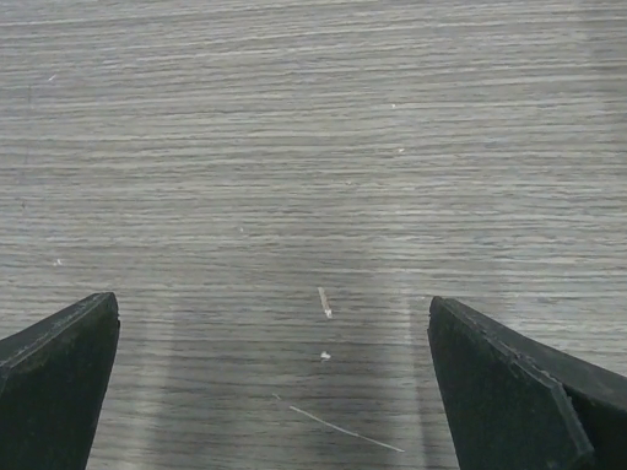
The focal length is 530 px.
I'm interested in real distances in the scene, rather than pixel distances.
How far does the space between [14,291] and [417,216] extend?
0.149 m

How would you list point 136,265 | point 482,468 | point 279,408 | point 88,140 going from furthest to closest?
point 88,140, point 136,265, point 279,408, point 482,468

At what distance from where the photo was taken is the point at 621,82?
0.652 feet

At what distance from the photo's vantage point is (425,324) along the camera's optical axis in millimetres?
173

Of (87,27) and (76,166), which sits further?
(87,27)

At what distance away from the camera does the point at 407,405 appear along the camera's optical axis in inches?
6.46

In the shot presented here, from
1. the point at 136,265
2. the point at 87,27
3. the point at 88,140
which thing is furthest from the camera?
the point at 87,27

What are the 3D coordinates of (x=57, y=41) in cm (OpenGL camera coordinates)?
(-11.4, 8.6, -22.9)

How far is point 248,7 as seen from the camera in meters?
0.226

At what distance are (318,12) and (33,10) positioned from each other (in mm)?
132

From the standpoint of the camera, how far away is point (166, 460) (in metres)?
0.163

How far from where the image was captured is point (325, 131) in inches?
7.93

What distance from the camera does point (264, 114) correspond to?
0.677ft

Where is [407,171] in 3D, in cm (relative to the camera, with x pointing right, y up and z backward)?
(3.4, 2.3, -19.3)

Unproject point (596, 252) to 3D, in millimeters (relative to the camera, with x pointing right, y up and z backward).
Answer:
(92, -6, -177)

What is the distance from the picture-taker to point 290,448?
0.531 ft

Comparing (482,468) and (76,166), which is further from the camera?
(76,166)

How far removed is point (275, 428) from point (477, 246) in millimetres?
89

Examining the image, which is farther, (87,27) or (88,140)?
(87,27)

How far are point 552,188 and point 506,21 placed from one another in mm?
73

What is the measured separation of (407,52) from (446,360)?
0.127 meters

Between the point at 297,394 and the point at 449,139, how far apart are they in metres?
0.105

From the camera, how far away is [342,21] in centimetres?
21.9
